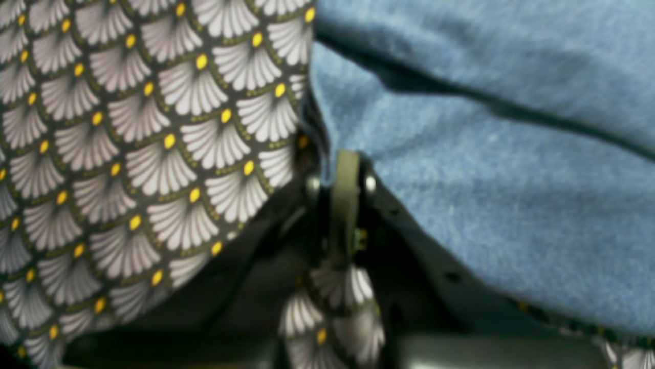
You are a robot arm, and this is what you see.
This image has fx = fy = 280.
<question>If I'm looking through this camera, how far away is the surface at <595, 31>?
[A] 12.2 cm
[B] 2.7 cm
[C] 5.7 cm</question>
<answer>[A]</answer>
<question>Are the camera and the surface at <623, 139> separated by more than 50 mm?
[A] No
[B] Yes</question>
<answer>[B]</answer>
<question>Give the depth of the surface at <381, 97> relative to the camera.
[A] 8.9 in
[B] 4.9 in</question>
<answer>[B]</answer>
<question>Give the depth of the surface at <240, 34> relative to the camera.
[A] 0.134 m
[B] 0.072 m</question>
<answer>[A]</answer>
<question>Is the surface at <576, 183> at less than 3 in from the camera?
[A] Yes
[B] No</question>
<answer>[B]</answer>
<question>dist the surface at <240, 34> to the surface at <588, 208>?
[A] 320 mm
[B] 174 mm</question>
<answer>[B]</answer>
